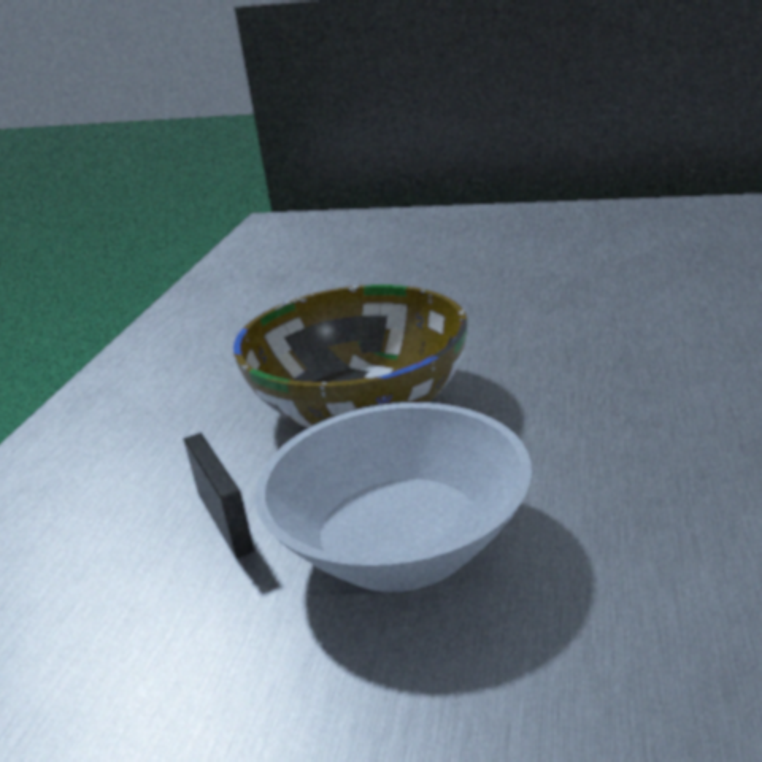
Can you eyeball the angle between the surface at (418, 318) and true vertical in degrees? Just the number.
23
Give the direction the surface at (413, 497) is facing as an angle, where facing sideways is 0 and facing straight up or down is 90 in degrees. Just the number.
90
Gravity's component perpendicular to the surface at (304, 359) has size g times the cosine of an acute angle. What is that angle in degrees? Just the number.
50
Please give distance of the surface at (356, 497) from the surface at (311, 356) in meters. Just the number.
0.13
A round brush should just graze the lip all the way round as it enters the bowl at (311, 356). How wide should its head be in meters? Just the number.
0.11
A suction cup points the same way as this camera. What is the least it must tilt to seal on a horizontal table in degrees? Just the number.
62
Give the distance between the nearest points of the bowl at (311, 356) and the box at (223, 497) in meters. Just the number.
0.03
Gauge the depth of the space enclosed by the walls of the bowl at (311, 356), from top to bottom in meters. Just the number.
0.04
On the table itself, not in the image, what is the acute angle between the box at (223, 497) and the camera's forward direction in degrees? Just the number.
23
